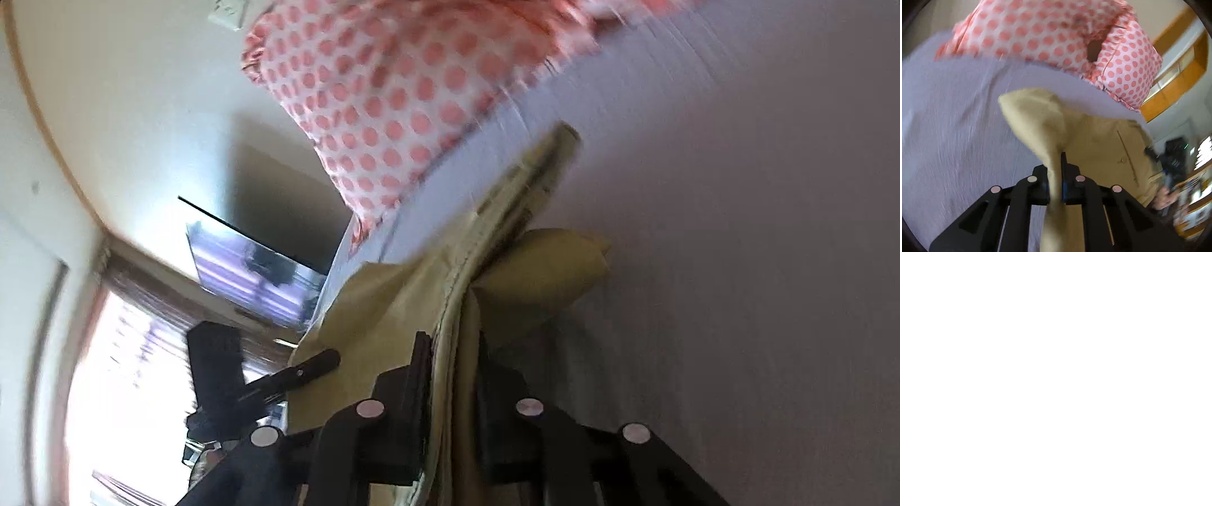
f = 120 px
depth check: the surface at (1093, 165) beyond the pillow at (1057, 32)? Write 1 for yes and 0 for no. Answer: 0
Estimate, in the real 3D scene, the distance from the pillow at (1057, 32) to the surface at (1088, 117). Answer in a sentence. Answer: A straight line from the pillow at (1057, 32) to the surface at (1088, 117) would be 24.2 centimetres long.
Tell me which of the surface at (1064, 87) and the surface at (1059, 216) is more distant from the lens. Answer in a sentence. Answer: In terms of distance to the camera, between the surface at (1064, 87) and the surface at (1059, 216) the larger belongs to the surface at (1064, 87).
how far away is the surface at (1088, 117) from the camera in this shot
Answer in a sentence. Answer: Along the camera's viewing axis, the surface at (1088, 117) is 22.9 centimetres out.
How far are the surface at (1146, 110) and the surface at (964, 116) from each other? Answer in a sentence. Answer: The vector from the surface at (1146, 110) to the surface at (964, 116) has a length of 205.9 centimetres.
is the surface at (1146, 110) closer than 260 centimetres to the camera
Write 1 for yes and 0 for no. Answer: 1
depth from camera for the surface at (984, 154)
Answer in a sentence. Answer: The distance from the camera to the surface at (984, 154) is 12.6 centimetres.
